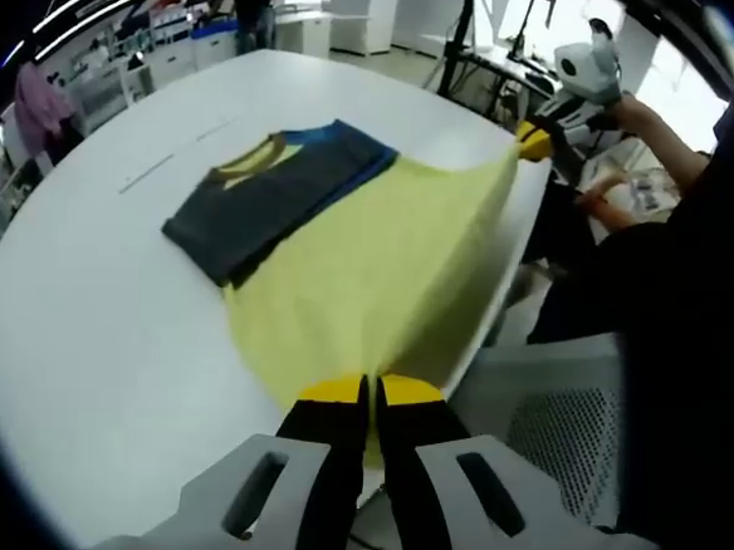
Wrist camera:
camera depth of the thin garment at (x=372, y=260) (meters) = 0.28
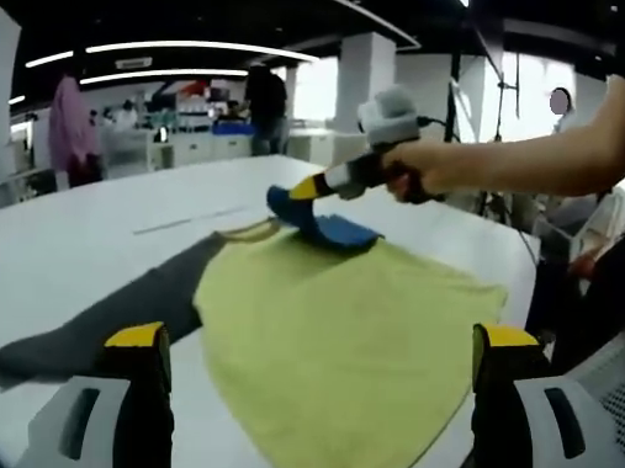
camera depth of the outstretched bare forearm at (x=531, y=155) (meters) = 0.19
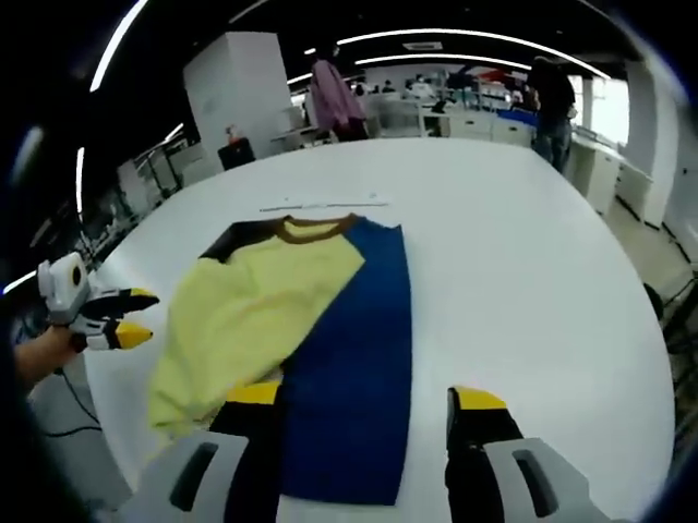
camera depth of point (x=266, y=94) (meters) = 2.09
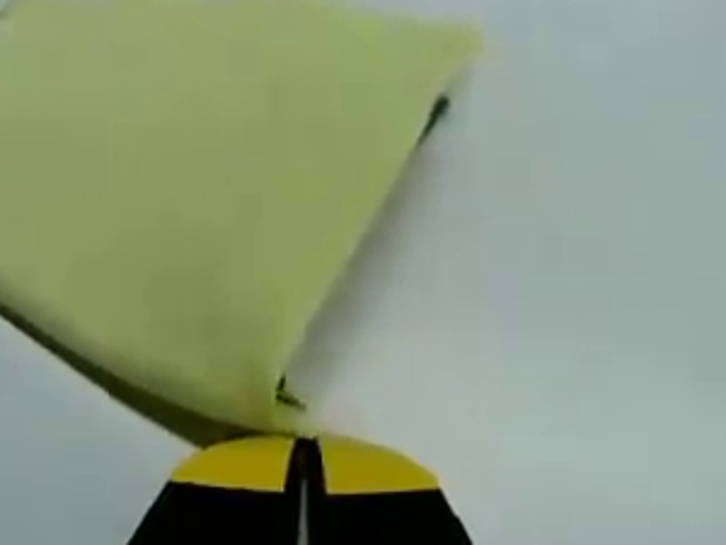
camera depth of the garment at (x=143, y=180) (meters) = 0.17
